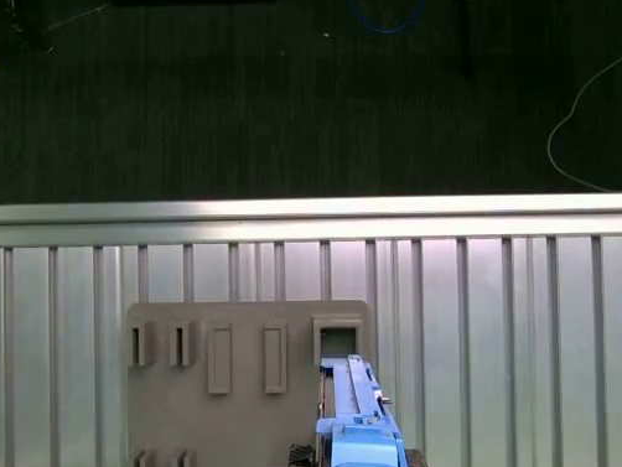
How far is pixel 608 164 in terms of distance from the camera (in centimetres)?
127.8

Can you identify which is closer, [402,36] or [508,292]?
[508,292]

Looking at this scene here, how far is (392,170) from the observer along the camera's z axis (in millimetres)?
1279

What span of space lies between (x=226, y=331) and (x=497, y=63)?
1183 mm

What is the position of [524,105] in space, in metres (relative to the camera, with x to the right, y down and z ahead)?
(0.566, -0.338, 1.293)

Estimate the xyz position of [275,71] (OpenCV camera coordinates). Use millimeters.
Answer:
(-91, -421, 1301)

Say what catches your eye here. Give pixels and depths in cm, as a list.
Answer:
- grey fixture plate (245, 384): 41.2 cm
- disk (357, 432): 13.3 cm

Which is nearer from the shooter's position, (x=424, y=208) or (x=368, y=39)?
(x=424, y=208)

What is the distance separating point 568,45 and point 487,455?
1257 mm

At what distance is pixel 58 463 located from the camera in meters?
0.419

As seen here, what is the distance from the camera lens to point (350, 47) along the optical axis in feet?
4.282

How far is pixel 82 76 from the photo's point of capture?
1.305 m

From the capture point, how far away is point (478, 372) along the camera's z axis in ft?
1.370

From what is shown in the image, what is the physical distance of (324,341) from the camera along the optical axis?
406 millimetres

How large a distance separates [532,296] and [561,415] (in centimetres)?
10.8

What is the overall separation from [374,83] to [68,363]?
3.531 feet

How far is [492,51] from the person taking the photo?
130.6 cm

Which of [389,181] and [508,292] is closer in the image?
[508,292]
